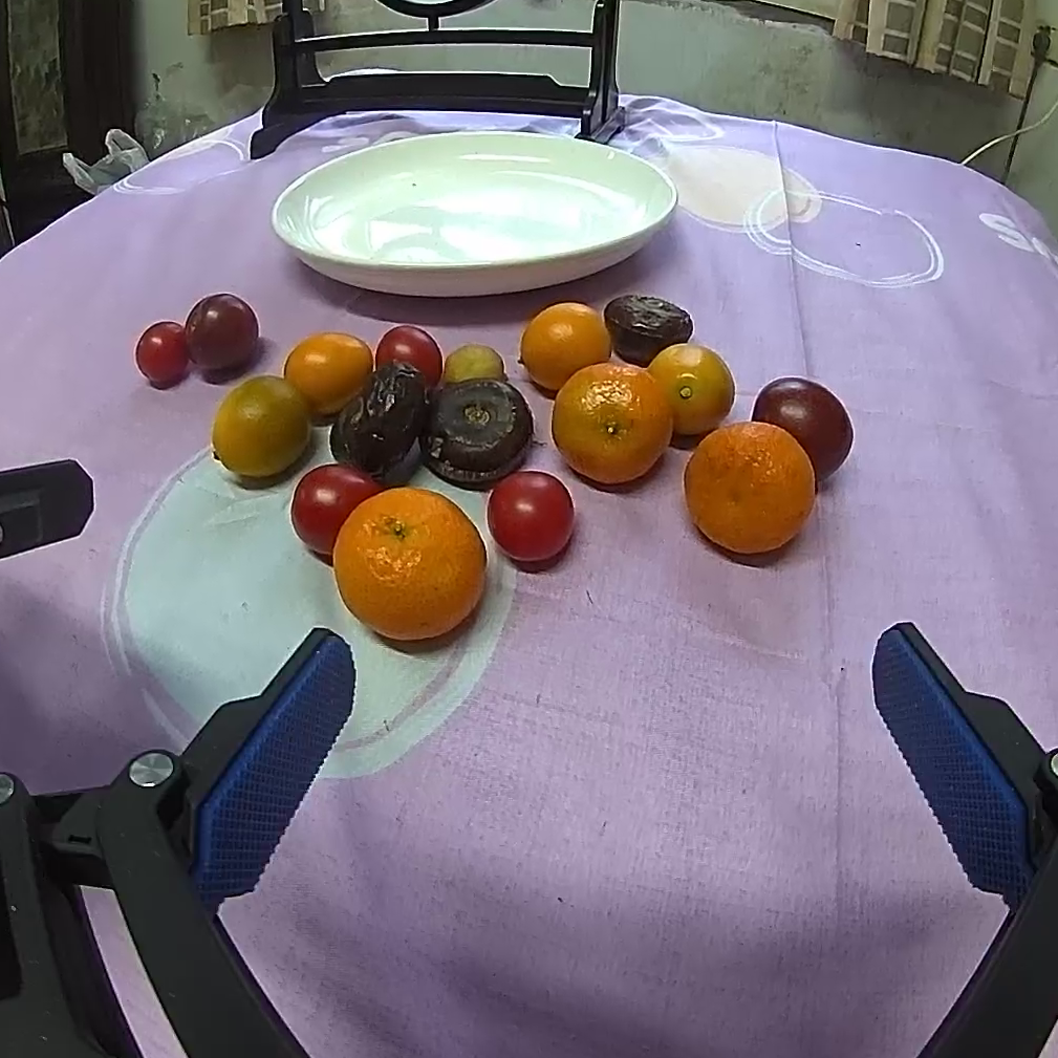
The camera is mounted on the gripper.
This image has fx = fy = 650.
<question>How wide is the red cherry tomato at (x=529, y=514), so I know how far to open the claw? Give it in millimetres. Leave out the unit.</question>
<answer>28</answer>
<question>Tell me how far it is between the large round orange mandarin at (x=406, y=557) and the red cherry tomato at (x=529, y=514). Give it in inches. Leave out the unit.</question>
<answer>1.8</answer>
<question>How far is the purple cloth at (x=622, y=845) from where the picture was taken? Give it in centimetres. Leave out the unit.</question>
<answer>14.5</answer>
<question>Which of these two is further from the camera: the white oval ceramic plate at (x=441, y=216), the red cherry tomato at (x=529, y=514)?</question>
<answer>white oval ceramic plate</answer>
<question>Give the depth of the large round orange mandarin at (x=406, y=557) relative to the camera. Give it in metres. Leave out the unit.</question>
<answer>0.169</answer>
